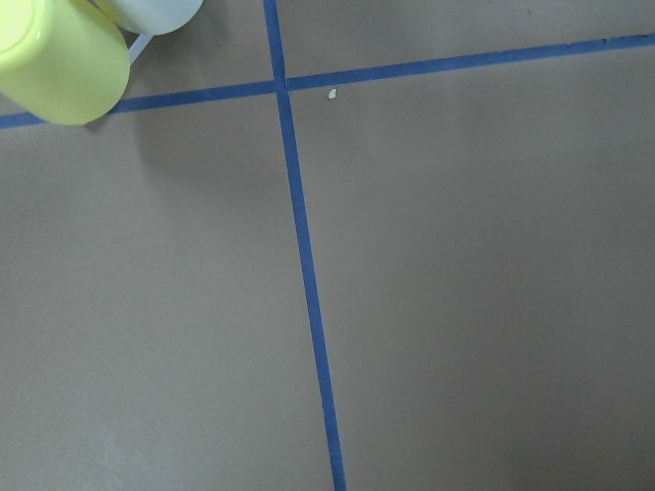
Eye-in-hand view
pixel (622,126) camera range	15.2 inches
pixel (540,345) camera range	15.5 inches
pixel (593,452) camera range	15.8 inches
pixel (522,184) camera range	15.2 inches
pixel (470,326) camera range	15.4 inches
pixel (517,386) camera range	15.6 inches
